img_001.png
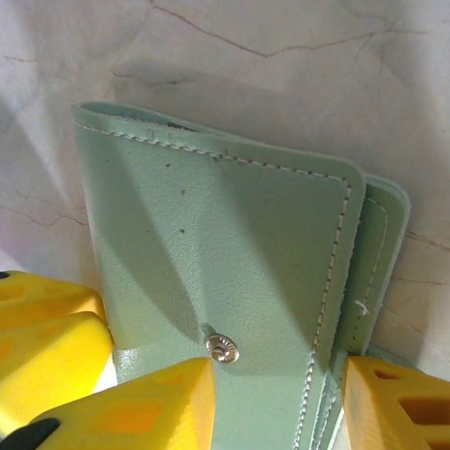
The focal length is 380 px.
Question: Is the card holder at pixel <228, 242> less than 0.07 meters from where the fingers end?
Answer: yes

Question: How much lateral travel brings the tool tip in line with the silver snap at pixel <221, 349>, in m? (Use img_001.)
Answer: 0.015 meters to the left

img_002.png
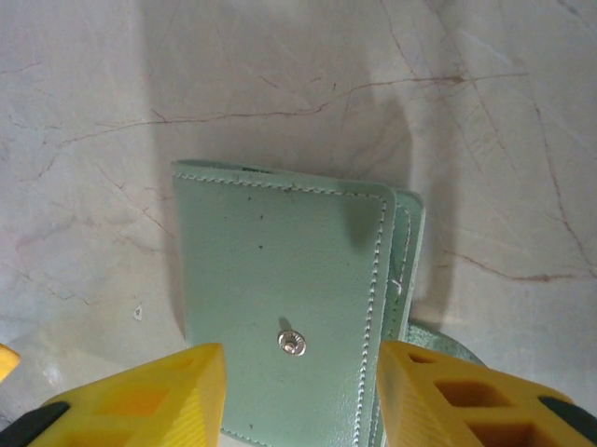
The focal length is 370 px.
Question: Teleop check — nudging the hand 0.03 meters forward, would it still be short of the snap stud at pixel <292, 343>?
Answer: no

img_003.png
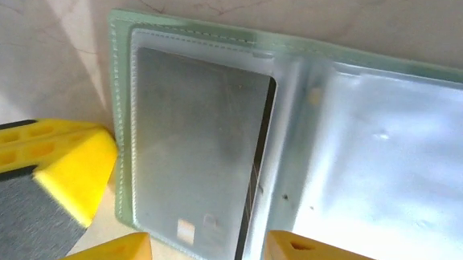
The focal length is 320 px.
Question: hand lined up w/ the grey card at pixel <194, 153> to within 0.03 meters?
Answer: yes

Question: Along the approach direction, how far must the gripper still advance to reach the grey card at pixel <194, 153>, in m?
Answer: 0.036 meters

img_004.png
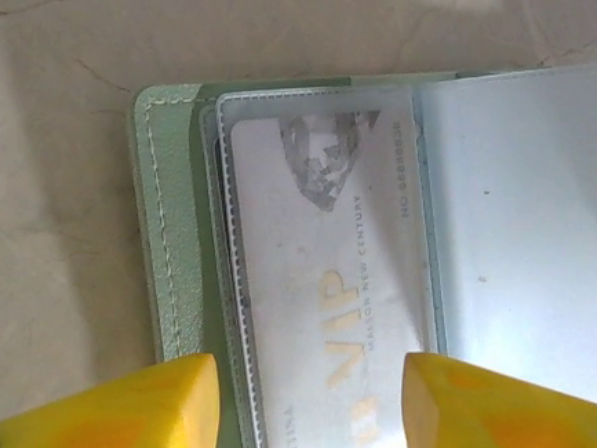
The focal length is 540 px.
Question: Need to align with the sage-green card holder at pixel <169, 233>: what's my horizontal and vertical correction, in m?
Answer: 0.027 meters to the left, then 0.017 meters up

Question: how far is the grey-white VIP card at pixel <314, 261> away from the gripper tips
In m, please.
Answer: 0.034 meters

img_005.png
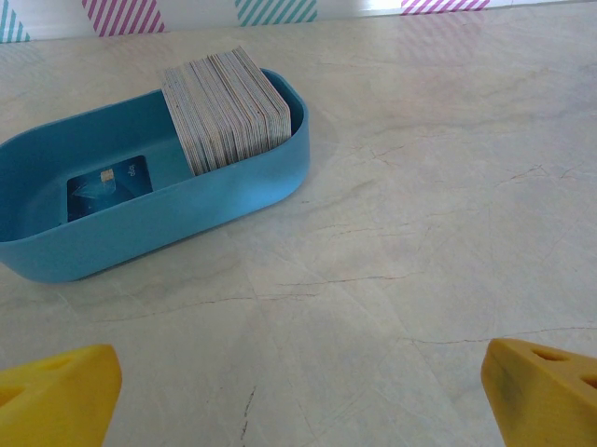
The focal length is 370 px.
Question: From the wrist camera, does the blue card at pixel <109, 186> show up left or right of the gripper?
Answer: left

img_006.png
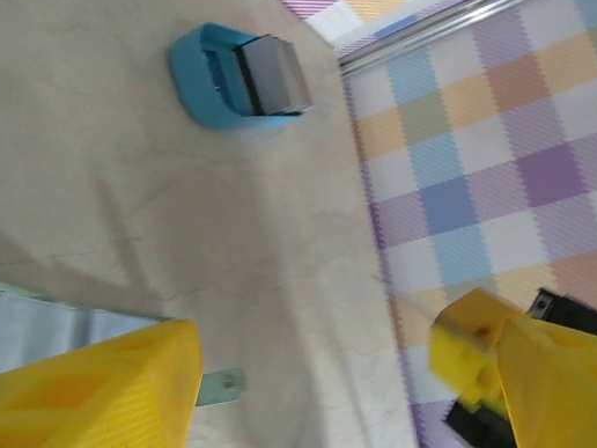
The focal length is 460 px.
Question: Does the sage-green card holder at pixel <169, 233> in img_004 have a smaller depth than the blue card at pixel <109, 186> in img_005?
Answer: yes

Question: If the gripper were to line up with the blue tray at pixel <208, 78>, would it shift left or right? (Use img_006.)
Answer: left

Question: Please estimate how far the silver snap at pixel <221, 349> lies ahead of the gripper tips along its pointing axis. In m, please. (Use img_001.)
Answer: 0.010 meters

